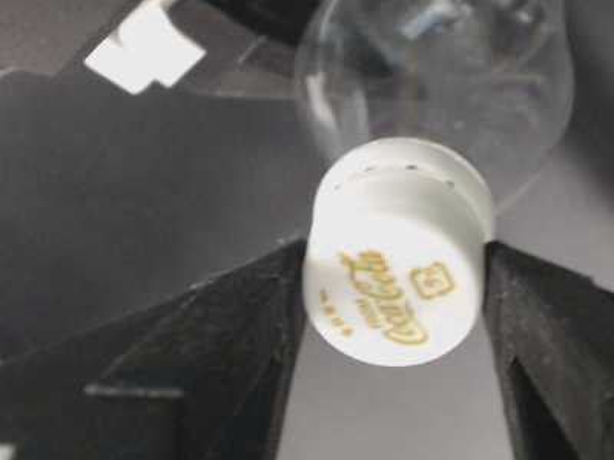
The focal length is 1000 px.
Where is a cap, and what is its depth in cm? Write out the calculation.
Pixel: (396, 275)
Endpoints: (382, 366), (411, 139)
Size in pixels = √((411 − 382)² + (366 − 139)²) = 229 px
True size ≈ 3.8 cm
Distance = focal length × true size / size in pixels = 1000 × 3.8 / 229 = 16.6 cm
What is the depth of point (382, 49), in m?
0.205
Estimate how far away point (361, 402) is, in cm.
43.1
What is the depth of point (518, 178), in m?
0.221
